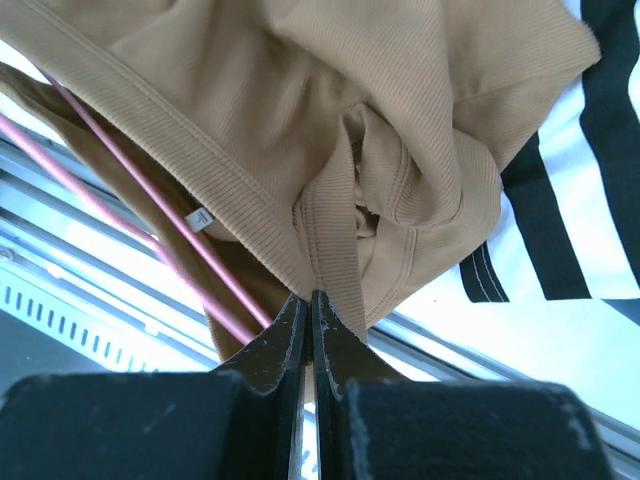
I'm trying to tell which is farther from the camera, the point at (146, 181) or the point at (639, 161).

The point at (146, 181).

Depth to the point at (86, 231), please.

28.9 centimeters.

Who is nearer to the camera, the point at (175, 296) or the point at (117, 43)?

The point at (117, 43).

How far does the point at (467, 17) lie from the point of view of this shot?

16.1 centimeters.

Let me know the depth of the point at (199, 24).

17.5 centimeters.

